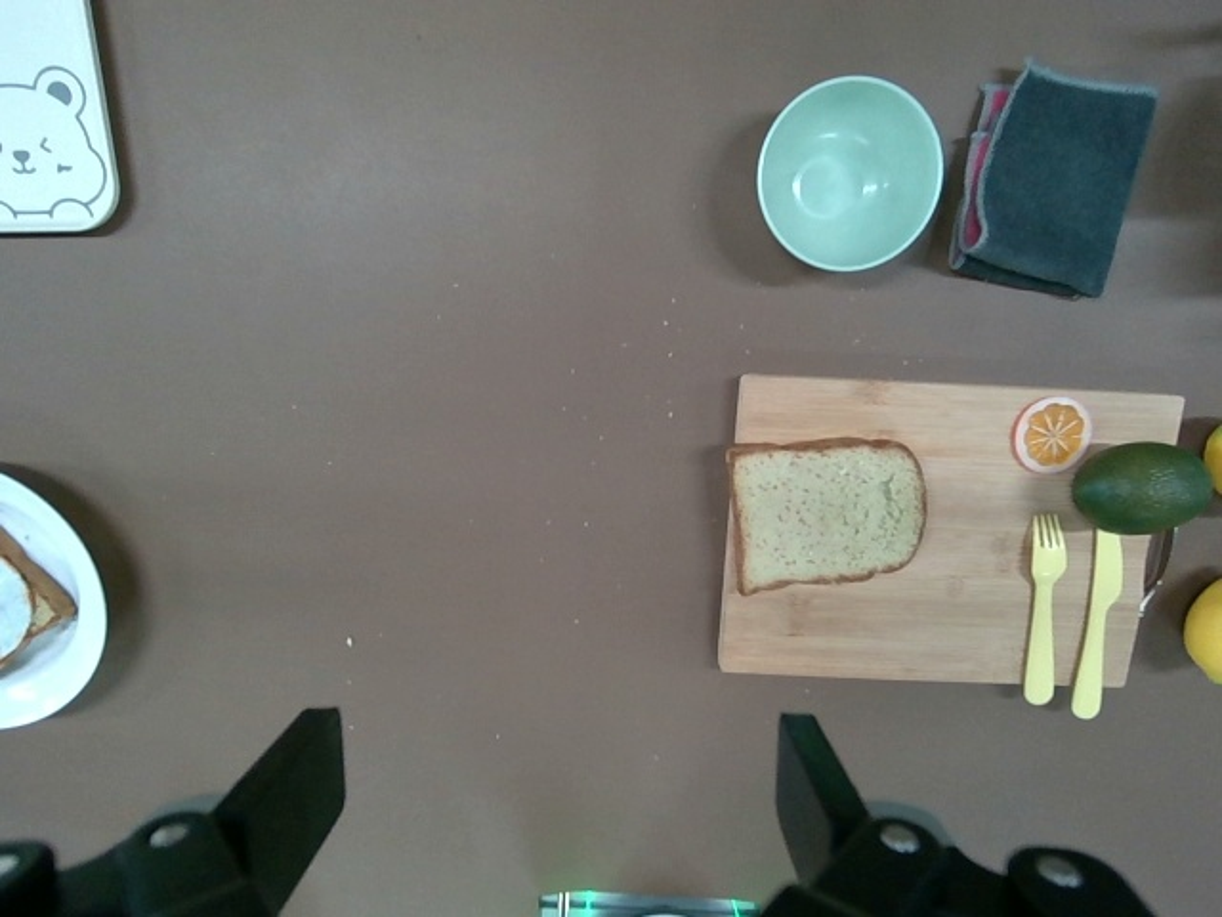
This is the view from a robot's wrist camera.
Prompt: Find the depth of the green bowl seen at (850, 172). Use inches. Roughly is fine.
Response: about 20 in

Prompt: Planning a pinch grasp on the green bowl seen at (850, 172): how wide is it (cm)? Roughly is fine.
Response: about 12 cm

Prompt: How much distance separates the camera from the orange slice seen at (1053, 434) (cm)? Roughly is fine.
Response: about 54 cm

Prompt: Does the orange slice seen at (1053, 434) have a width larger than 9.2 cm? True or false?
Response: false

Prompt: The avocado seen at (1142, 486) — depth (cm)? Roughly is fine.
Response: about 50 cm

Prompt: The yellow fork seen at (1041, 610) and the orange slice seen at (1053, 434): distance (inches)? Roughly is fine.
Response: about 5 in

